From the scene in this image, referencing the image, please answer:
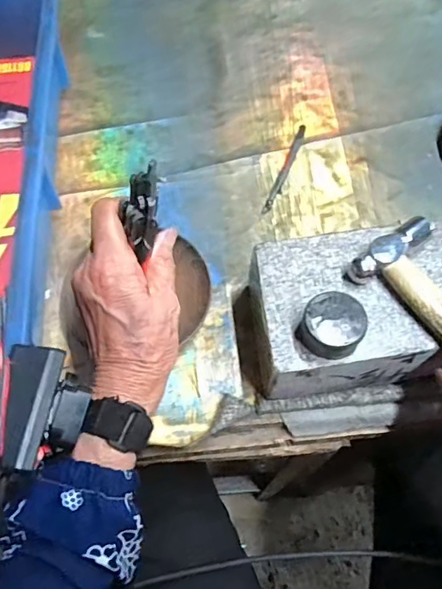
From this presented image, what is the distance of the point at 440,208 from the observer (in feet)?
1.460

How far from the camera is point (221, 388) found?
14.50 inches

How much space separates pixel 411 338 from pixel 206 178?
23.6cm

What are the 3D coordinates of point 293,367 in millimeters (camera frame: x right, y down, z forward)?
(44, 48, 316)

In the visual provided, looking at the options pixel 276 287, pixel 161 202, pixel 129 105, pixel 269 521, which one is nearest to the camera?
pixel 276 287

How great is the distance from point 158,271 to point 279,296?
0.083 m

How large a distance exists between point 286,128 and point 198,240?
0.145 m

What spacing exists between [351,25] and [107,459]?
20.41 inches

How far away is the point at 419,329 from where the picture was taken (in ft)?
1.068

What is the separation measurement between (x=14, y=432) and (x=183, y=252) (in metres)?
0.209

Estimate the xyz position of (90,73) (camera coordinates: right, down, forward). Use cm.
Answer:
(-13.4, -21.9, 52.9)

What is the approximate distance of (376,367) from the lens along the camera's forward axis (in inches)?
13.11

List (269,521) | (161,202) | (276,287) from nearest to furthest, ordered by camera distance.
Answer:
(276,287), (161,202), (269,521)

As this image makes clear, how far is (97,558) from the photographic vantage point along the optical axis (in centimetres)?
24.2

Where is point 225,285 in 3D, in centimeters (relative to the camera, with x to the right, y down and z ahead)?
(0.2, -0.4, 41.2)

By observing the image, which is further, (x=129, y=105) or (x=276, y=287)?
(x=129, y=105)

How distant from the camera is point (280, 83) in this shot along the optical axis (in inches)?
20.30

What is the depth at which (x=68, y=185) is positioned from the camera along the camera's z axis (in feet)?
1.515

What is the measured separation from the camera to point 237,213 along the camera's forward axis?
44.8 cm

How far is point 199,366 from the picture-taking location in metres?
0.379

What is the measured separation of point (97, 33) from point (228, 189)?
0.786 feet

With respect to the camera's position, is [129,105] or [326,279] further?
[129,105]
